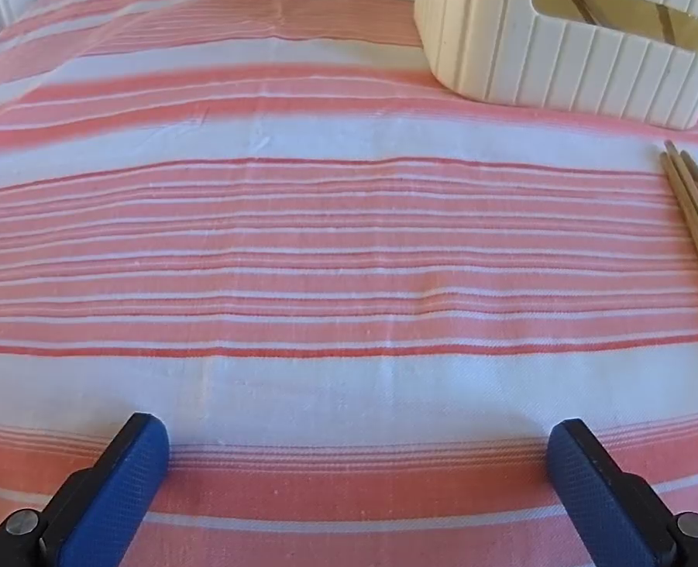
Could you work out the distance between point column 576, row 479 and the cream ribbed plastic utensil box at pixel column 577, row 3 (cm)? It's about 17.9 cm.
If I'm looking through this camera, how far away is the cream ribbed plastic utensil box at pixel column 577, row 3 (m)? Approximately 0.157 m.
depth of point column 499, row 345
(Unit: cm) It's about 12.7 cm away.
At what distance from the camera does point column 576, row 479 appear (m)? 0.089 m, roughly.
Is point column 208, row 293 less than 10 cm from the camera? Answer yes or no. no
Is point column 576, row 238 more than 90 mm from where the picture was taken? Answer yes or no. yes
